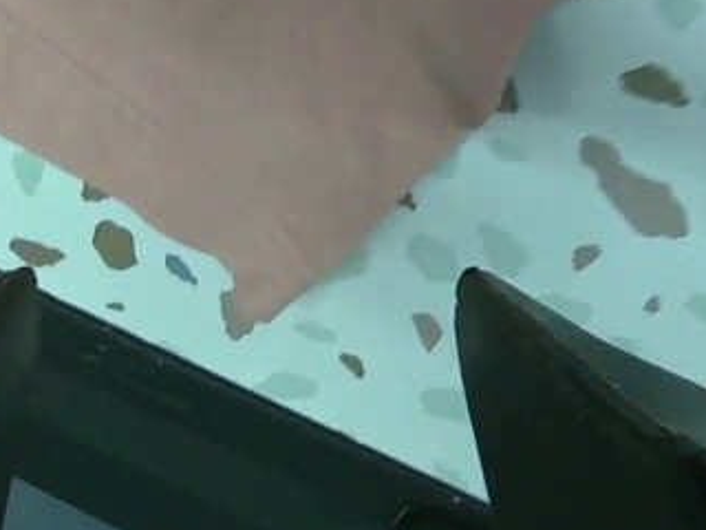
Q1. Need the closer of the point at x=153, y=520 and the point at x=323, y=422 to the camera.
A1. The point at x=323, y=422

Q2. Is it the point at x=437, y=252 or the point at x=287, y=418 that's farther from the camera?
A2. The point at x=287, y=418

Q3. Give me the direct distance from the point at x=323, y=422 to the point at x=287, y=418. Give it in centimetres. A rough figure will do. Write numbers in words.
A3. One centimetre

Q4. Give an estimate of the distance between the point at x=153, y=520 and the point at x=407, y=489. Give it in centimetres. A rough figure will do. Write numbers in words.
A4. Eleven centimetres

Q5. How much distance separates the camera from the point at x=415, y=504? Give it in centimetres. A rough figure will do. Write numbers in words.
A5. Twenty-nine centimetres

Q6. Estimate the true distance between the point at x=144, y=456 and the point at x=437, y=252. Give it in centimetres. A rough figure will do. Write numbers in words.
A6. Fifteen centimetres

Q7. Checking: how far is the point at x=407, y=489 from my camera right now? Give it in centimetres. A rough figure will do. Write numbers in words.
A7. Twenty-eight centimetres

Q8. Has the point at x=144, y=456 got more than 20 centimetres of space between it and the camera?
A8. Yes

